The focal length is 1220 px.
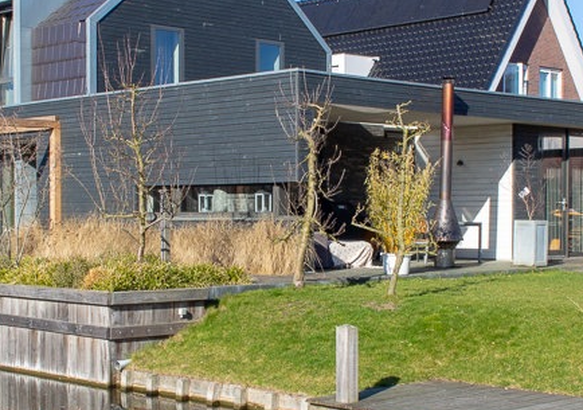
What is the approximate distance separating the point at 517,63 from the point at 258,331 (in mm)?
16519

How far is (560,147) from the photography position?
23923 millimetres

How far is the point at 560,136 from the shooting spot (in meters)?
23.9

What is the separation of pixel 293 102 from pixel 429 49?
1210 centimetres

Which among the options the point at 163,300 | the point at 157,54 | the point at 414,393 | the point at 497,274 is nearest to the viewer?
the point at 414,393

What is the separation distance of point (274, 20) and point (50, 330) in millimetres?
15470

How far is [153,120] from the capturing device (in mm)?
19673

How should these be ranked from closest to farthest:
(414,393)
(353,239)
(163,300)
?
(414,393) → (163,300) → (353,239)

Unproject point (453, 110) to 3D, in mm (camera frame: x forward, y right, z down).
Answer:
(20119, 2653, -1538)

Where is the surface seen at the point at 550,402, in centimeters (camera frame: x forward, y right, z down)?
(976, 208, 159)

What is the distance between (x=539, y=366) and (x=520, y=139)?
13085mm

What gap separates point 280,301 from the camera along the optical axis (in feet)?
44.3

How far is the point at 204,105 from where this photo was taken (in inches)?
748

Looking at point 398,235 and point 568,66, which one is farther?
point 568,66

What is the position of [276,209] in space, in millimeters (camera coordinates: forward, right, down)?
(18253, -231, 62)

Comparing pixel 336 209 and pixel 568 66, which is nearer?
pixel 336 209

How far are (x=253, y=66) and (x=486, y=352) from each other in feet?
53.6

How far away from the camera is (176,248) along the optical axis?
17730mm

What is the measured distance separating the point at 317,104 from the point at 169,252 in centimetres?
298

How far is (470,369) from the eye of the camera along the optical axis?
1114 cm

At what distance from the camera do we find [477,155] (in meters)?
24.0

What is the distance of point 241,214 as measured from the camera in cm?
1872
